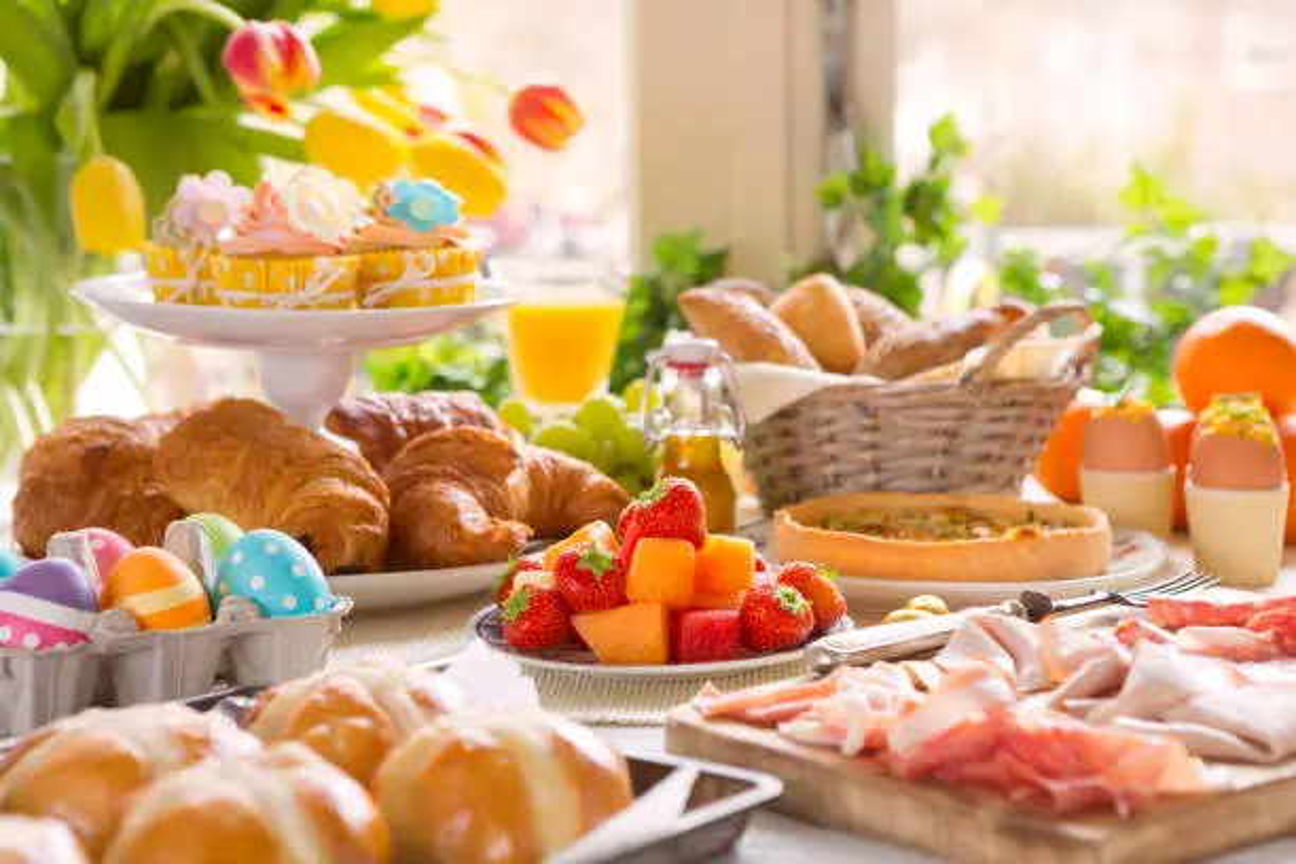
which one is more distant the plate of fruit seen at (657, 600) or the white cake stand seen at (289, 335)
[A] the white cake stand
[B] the plate of fruit
[A] the white cake stand
The white ceramic plate under fruit seen at (604, 670): more than 0.8 metres from the lens or not?
[A] Yes
[B] No
[A] Yes
Which sits in front relative to the camera, the quiche tart seen at (945, 538) or the fork seen at (945, 625)?
[A] the quiche tart
[B] the fork
[B] the fork
How far away from the viewer does the wicker bread basket seen at (922, 426) sit?
[A] 1.7 metres
[B] 1.0 metres
[A] 1.7 metres
Straight-line distance, the white cake stand seen at (289, 335) to the fork seen at (945, 625)?
[A] 0.4 metres
[B] 0.2 metres
[A] 0.4 metres
Give me the range from the camera to the point at (365, 583).
[A] 6.4 metres
[B] 12.9 metres
[C] 3.1 metres
[D] 1.5 metres
[D] 1.5 metres
